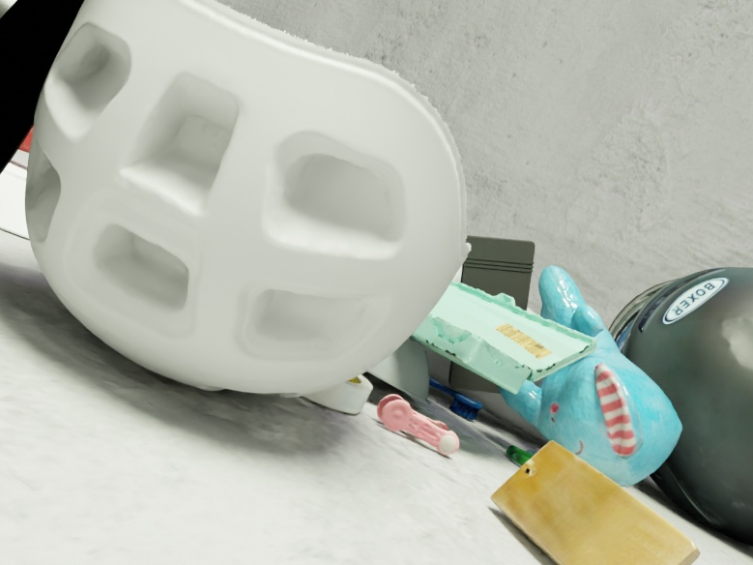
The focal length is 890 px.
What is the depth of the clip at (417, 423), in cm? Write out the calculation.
Endpoints: (378, 402), (457, 451)
Actual size ≈ 6.1 cm
Size in the image = sqrt((457 - 378)^2 + (451 - 402)^2) = 93 px
Depth = focal length * actual size / size in the image = 890 * 6.1 / 93 = 58.4 cm
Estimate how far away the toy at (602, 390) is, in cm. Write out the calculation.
Endpoints: (538, 281), (673, 449)
Actual size ≈ 17.2 cm
Size in the image = sqrt((673 - 538)^2 + (449 - 281)^2) = 216 px
Depth = focal length * actual size / size in the image = 890 * 17.2 / 216 = 70.9 cm
